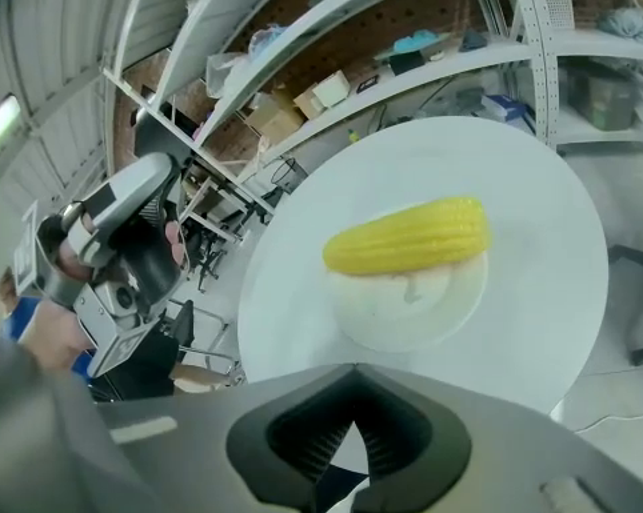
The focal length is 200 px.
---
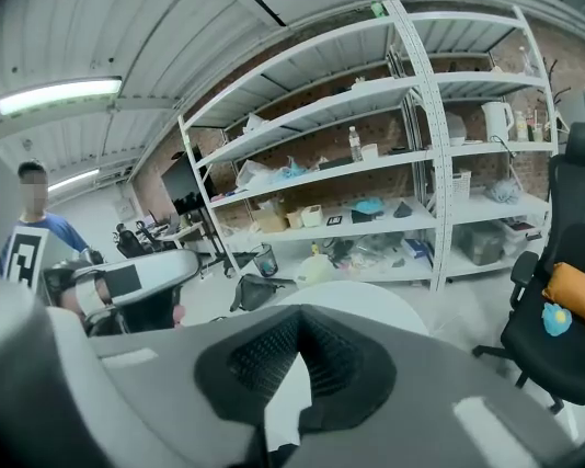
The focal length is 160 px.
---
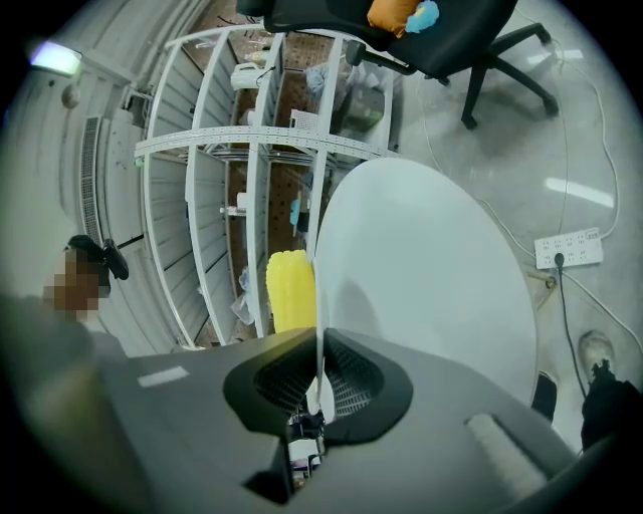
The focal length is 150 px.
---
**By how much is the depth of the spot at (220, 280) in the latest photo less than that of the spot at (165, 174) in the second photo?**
92.6 centimetres

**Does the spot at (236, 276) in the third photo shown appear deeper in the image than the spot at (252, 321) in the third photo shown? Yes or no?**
Yes

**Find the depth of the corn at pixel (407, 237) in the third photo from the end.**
14.7 centimetres

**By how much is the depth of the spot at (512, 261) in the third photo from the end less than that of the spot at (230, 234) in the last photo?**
154.6 centimetres

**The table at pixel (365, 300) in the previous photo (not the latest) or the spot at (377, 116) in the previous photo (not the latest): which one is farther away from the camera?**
The spot at (377, 116) in the previous photo (not the latest)

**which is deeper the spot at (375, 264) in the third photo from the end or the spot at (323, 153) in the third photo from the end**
The spot at (323, 153) in the third photo from the end

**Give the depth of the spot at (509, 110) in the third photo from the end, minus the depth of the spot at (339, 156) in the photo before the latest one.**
-96.1 centimetres

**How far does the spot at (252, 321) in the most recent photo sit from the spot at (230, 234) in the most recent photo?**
103.7 centimetres

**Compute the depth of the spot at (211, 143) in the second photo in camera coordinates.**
229.4 centimetres

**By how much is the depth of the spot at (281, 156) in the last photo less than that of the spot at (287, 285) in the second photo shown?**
48.9 centimetres

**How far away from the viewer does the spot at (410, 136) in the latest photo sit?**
88.0 centimetres

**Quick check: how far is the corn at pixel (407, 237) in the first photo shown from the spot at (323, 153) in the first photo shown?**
196.6 centimetres

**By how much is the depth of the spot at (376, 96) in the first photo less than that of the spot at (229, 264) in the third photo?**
90.9 centimetres

